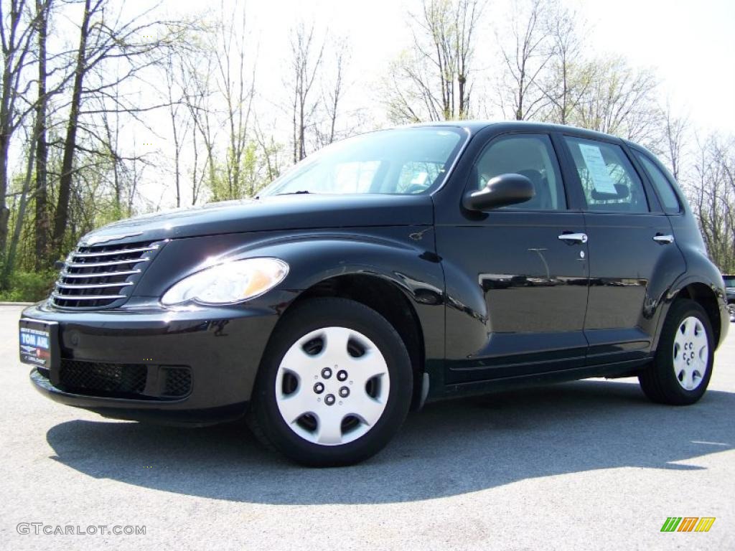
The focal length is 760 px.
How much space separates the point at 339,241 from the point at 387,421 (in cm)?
84

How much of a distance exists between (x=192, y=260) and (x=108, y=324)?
1.42 feet

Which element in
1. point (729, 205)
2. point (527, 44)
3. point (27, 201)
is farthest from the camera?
point (729, 205)

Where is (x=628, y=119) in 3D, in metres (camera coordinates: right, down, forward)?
(12.16, -7.27, 35.38)

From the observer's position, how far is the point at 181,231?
3320 mm

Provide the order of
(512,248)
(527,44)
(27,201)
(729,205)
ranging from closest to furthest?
1. (512,248)
2. (27,201)
3. (527,44)
4. (729,205)

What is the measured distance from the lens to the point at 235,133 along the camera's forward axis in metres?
29.2

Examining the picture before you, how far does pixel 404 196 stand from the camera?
12.8ft

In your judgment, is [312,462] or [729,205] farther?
[729,205]

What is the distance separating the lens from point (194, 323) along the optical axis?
3.04 metres

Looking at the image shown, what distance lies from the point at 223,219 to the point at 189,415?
2.87ft

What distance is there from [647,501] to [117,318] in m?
2.25

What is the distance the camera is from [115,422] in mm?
4109

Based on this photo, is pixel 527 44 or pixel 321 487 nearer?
pixel 321 487

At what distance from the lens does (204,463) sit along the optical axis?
334 centimetres

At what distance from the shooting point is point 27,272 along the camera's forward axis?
70.5ft

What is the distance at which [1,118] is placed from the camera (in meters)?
20.6

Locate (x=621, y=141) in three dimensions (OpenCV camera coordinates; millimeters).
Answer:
(1807, -953, 5406)

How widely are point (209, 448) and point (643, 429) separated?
8.23 ft

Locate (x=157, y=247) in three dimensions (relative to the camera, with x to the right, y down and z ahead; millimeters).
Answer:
(-908, -120, 3285)

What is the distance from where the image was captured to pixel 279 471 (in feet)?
10.6

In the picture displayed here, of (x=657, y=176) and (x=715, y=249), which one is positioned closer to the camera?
(x=657, y=176)

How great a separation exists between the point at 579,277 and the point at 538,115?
91.7 ft
